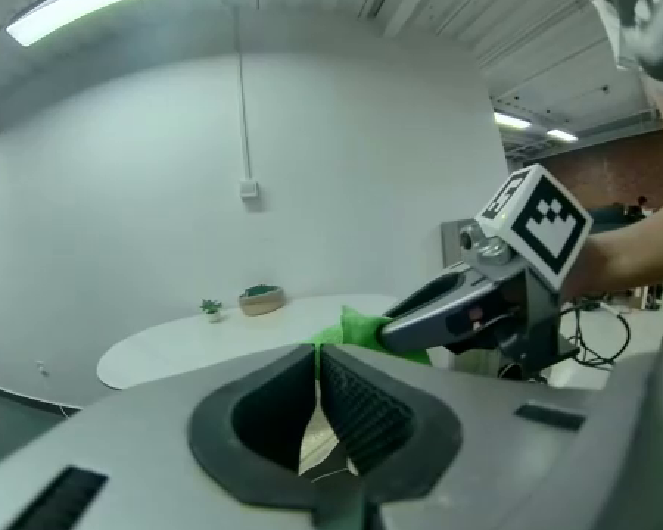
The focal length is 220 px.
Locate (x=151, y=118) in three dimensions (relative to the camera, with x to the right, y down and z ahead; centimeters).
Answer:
(-98.2, -77.3, 82.1)

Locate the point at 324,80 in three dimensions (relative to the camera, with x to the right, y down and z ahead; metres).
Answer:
(-0.022, -1.066, 1.024)

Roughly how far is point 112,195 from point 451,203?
2.031 metres

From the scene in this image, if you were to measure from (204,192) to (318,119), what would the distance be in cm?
73.1

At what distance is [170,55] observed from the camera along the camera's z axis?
76.3 centimetres

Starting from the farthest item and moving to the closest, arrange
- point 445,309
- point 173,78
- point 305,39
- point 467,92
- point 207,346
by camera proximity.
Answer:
point 467,92 > point 305,39 > point 173,78 > point 207,346 > point 445,309

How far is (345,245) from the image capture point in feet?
3.897

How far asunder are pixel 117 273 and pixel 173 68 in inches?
48.12

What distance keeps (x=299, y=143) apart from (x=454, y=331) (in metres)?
1.152

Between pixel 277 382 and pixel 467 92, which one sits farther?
pixel 467 92

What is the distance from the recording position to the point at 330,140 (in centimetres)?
108.6

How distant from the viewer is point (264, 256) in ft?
3.578

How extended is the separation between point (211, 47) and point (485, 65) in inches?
97.57

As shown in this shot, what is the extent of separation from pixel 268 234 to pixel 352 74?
1104 mm

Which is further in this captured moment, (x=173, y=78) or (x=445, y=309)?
(x=173, y=78)

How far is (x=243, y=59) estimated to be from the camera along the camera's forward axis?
887 millimetres

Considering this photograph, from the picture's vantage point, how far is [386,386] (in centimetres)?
7.1

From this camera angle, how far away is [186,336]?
2.529 feet

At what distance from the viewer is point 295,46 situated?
0.943 meters

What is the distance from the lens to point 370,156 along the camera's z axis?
1.155 meters

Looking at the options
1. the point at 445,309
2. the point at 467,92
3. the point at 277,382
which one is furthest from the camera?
the point at 467,92

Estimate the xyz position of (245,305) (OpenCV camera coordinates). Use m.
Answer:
(-0.384, 0.190, 0.962)
